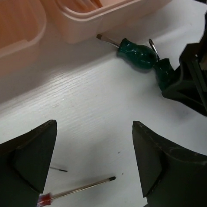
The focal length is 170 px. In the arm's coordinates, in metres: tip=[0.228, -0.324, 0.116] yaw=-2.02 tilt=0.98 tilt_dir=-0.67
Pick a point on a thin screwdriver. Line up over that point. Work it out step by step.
Thin screwdriver: pixel (77, 190)
Going straight down, the gripper lands at: (74, 121)
Error right in the image ~ 0.004 m
Error up in the image ~ -0.101 m
Image right, in the arm's axes = (cos(yaw), sin(yaw)) = (cos(-2.02), sin(-2.02)) = (-0.434, -0.901)
Image up, in the arm's axes = (-sin(yaw), cos(yaw)) = (0.901, -0.434)
Move = error right * image right + error up * image up = 0.004 * (-0.434, -0.901) + (-0.101) * (0.901, -0.434) = (-0.093, 0.040) m
Goal = tip + move = (0.228, -0.324) + (-0.093, 0.040) = (0.135, -0.284) m
Distance to move = sqrt((-0.093)**2 + 0.040**2) = 0.101 m
Lined up before the move (within 0.02 m)? 0.101 >= 0.02, so no
